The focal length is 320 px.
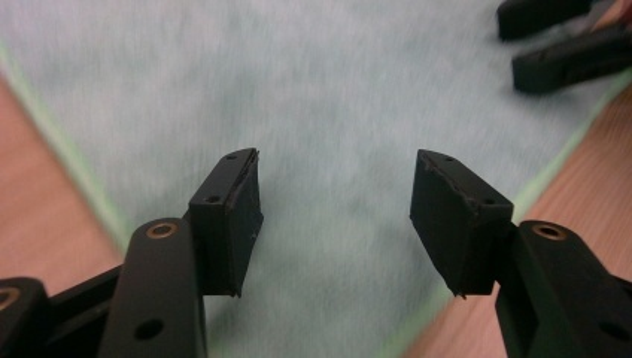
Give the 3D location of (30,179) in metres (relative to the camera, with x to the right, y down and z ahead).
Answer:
(-0.097, 0.000, 0.109)

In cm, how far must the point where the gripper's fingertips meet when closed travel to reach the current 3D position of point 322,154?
1.5

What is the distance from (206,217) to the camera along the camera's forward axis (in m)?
0.071

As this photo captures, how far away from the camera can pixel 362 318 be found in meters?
0.093

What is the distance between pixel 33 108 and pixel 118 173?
44mm

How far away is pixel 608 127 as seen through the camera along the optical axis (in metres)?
0.164

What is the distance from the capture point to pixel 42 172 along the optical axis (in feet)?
0.362

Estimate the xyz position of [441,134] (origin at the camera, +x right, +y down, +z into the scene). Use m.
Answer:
(0.054, -0.019, 0.138)

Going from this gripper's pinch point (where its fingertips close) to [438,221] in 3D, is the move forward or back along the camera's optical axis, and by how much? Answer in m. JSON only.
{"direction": "back", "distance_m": 0.029}

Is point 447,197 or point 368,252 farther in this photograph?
point 368,252

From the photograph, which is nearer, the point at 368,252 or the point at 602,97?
the point at 368,252

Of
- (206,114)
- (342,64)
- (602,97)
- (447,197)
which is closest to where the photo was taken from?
(447,197)

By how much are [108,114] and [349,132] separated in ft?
0.307

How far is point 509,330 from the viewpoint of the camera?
2.55 inches

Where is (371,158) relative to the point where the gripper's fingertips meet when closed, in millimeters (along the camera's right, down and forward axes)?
(11, -10, 10)

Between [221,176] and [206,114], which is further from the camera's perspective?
[206,114]

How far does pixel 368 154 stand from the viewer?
12.2 centimetres

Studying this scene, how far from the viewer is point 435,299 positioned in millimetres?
111

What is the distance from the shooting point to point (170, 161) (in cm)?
11.9

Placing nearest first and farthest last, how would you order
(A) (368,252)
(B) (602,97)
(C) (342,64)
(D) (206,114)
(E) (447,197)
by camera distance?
(E) (447,197), (A) (368,252), (D) (206,114), (C) (342,64), (B) (602,97)

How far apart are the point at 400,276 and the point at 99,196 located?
0.344 ft

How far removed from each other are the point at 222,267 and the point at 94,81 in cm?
10.7

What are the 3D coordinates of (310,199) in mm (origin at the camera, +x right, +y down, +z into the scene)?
(-2, 7, 108)

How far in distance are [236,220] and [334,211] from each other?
41mm

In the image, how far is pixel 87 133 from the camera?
11.9cm

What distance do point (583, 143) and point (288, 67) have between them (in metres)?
0.147

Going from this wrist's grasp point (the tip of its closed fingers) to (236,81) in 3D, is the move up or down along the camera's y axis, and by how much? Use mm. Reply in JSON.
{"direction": "up", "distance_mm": 43}
